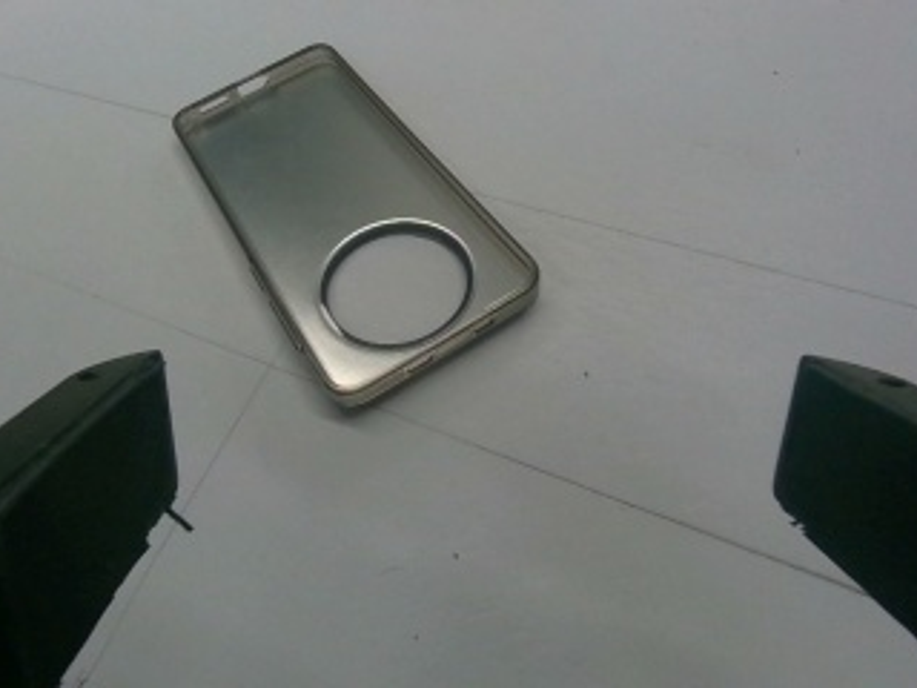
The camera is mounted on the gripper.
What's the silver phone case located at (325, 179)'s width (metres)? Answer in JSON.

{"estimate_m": 0.084}

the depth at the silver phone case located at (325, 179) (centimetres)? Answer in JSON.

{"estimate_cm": 25.4}

